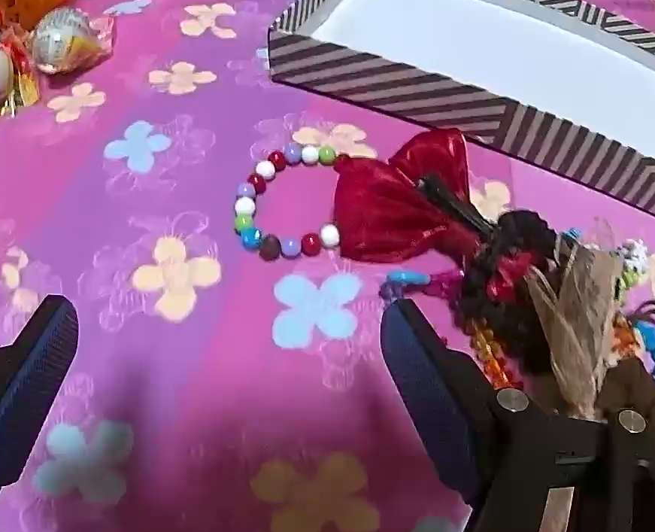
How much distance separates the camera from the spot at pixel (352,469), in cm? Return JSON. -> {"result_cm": 15.7}
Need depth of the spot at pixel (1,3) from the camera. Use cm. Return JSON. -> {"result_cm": 25.8}
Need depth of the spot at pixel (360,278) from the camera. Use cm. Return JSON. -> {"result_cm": 20.3}
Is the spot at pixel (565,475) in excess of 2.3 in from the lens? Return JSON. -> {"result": true}
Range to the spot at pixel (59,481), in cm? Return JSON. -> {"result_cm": 13.8}
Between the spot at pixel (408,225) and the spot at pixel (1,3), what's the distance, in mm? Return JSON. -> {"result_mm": 352}
